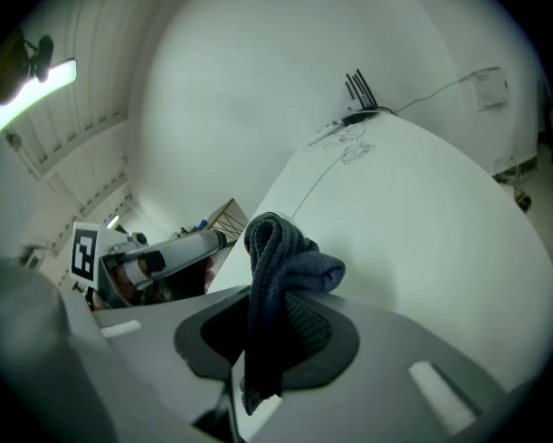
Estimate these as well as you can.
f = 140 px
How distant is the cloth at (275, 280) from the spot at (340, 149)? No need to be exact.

~51cm.

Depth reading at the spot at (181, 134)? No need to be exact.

~108cm.

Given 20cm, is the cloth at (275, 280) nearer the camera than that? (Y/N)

Y.

